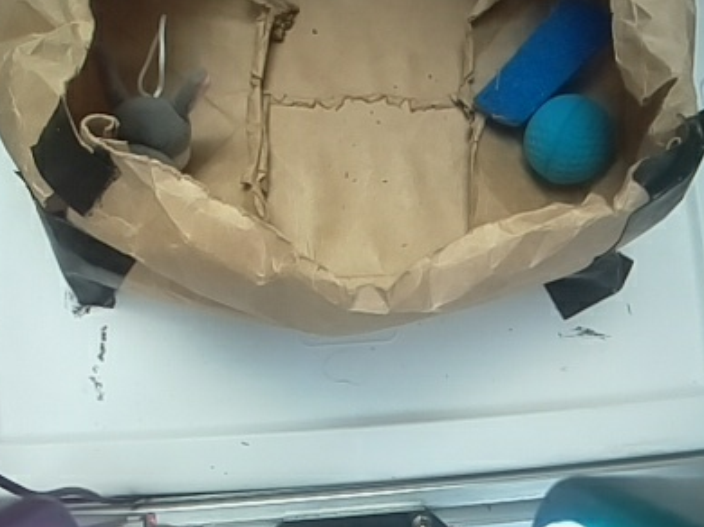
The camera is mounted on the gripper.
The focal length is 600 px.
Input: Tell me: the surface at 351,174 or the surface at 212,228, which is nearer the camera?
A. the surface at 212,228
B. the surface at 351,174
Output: A.
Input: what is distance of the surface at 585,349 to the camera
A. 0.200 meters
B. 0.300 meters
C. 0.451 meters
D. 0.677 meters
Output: B.
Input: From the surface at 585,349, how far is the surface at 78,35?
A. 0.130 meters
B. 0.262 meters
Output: B.
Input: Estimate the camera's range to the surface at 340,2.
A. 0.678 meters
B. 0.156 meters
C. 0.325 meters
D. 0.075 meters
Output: C.
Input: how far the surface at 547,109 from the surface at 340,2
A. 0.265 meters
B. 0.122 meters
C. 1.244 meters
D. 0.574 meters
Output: B.
